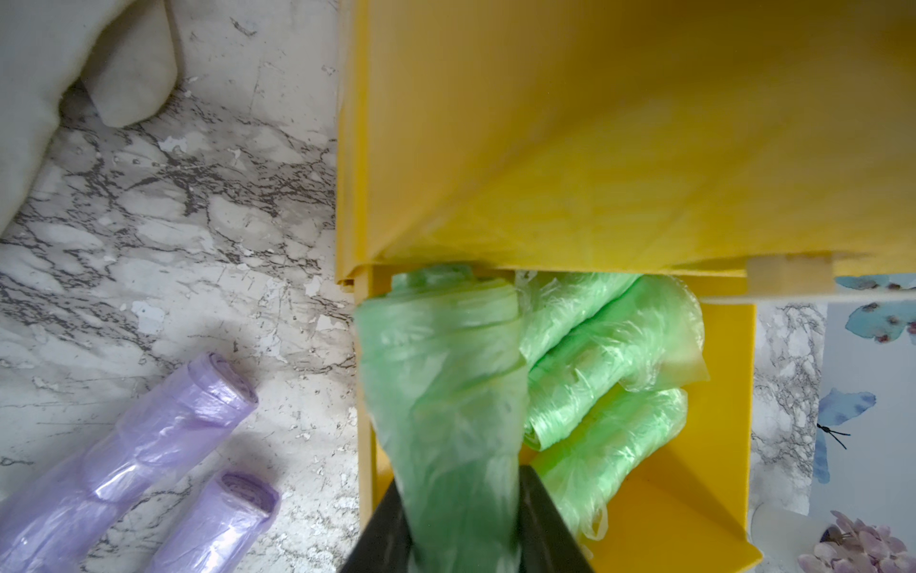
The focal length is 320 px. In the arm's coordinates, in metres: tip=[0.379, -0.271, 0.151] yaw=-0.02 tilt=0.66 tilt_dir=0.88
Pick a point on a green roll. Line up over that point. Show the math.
Green roll: pixel (443, 371)
Spot straight below the gripper: (462, 474)
Offset right in the image: about -0.016 m
Offset up in the image: about 0.035 m
Image right, in the arm's axes = (cos(yaw), sin(yaw)) = (cos(-0.02), sin(-0.02)) = (1.000, -0.020)
Image up, in the arm's axes = (-sin(yaw), cos(yaw)) = (0.020, 1.000)
Move = offset right * image right + offset up * image up = -0.016 * (1.000, -0.020) + 0.035 * (0.020, 1.000) = (-0.015, 0.035) m
New position = tip + move = (0.379, -0.271) + (-0.015, 0.035) = (0.364, -0.236) m
Length of the move = sqrt((-0.015)^2 + 0.035^2) = 0.038 m
Already lined up (within 0.02 m)? 0.038 >= 0.02, so no
